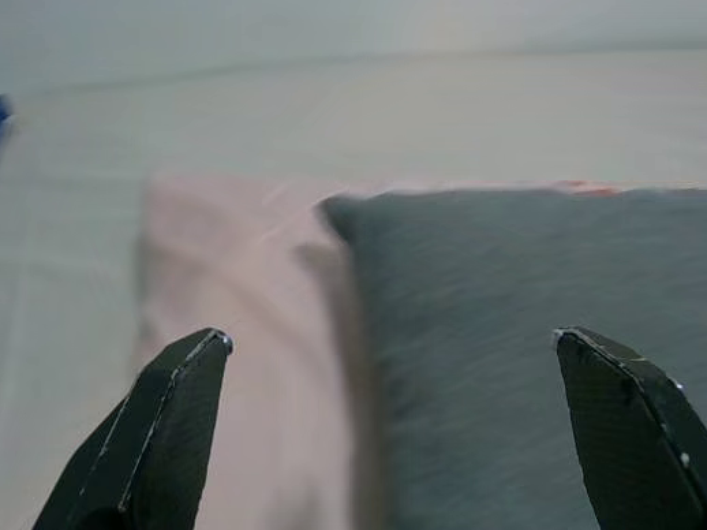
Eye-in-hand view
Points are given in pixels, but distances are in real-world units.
**Next, the distance between the point at (296, 443) and the point at (546, 230).**
roughly 165mm

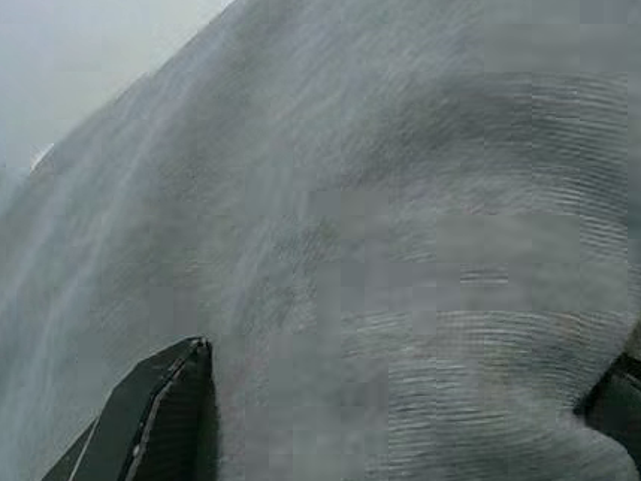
**Next, the distance between the point at (573, 47) and the point at (183, 187).**
roughly 82mm

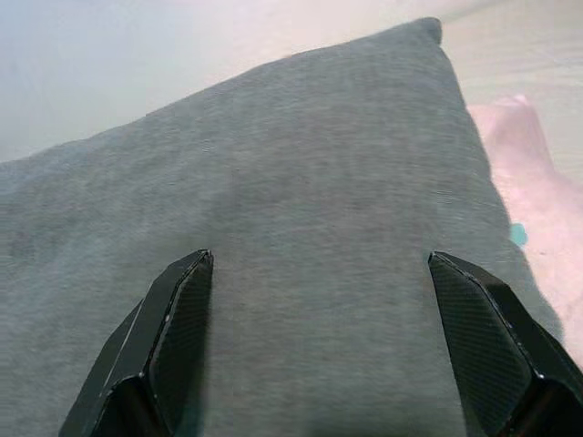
**Next, the distance between the point at (82, 335) and the point at (148, 238).**
roughly 34mm

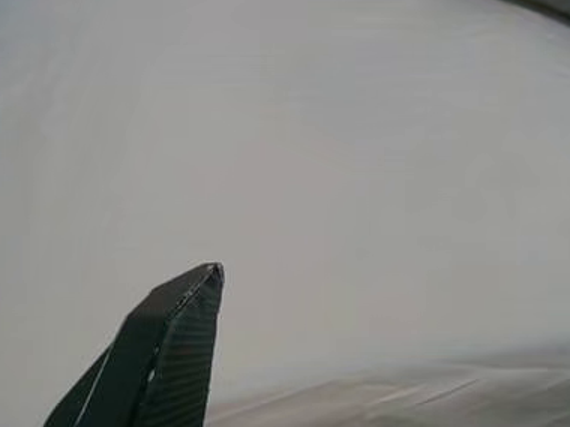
**Next, the distance between the point at (327, 238) and the point at (459, 161).**
roughly 133mm

